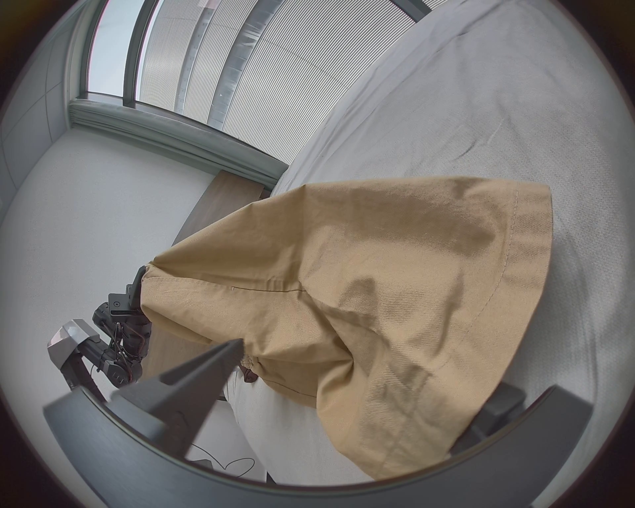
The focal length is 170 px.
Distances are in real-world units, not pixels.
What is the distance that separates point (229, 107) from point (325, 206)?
4.526 ft

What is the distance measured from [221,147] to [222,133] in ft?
0.56

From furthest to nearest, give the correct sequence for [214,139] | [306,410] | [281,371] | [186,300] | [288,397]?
[214,139] > [281,371] > [288,397] > [306,410] > [186,300]

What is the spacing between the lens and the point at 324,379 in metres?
0.14

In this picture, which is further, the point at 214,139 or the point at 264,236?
the point at 214,139

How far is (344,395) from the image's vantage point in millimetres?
120

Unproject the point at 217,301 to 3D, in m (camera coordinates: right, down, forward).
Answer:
(-0.109, 0.051, 0.167)

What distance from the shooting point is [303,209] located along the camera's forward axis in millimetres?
185

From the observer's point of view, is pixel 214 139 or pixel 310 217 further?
pixel 214 139

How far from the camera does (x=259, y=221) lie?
0.633ft

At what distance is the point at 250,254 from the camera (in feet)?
0.64

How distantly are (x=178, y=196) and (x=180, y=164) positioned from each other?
0.37 metres

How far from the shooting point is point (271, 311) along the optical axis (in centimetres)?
17.3

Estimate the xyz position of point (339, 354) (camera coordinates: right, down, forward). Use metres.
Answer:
(0.019, 0.088, 0.137)

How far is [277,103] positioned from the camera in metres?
0.89

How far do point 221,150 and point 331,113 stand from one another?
2.693ft

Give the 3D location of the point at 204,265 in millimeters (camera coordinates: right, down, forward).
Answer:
(-141, 13, 192)

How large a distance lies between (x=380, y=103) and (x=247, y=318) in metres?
0.49

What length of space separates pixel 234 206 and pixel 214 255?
1106mm

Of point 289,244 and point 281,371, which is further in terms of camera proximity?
point 281,371

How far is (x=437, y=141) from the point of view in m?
0.15

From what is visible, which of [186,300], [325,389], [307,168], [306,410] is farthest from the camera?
[307,168]

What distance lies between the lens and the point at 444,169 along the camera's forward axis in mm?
138
